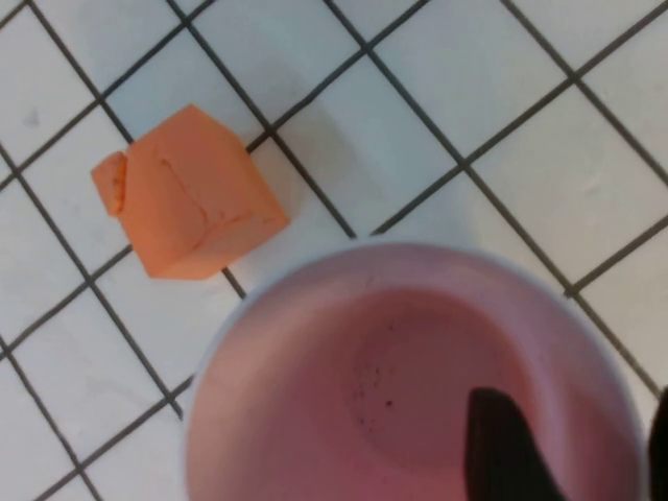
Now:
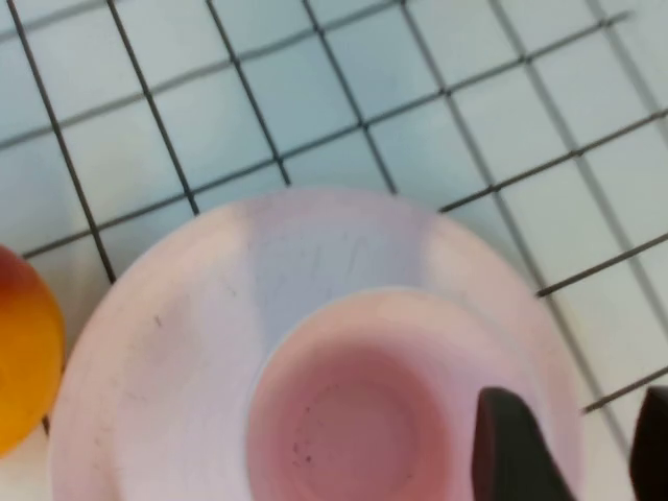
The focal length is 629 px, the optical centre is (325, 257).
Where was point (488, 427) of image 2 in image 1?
on the gripper
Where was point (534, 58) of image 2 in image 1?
out of view
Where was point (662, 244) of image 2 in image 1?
out of view
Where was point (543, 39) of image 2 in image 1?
out of view
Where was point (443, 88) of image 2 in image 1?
out of view
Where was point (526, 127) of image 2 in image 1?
out of view
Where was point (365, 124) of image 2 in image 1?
out of view
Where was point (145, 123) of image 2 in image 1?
out of view
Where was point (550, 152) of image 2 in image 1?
out of view
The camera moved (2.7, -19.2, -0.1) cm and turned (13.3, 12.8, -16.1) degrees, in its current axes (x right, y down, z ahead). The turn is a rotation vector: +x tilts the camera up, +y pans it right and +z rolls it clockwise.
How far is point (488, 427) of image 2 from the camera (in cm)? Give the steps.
Match in image 1: it moves with the camera, so can't triangulate
Depth ≈ 9.5 cm
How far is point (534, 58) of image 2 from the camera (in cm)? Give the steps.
Match in image 1: out of view, so can't triangulate
Depth ≈ 29.7 cm
